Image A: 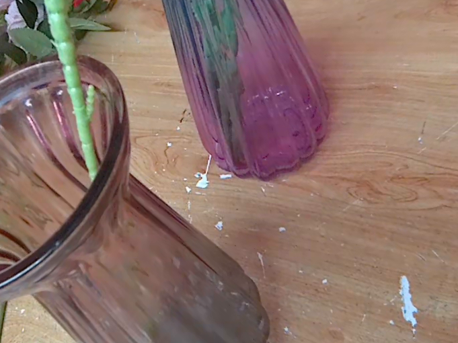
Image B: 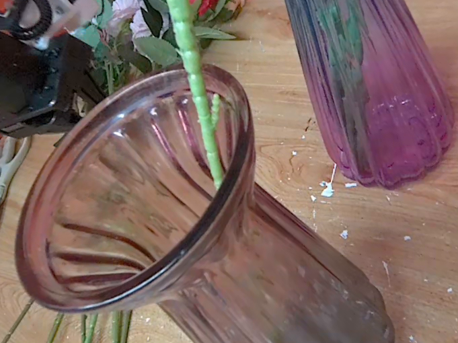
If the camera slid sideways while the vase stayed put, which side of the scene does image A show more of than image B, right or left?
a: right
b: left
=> a
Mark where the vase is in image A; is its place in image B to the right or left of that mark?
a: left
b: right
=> b
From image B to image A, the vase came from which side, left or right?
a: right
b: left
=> a
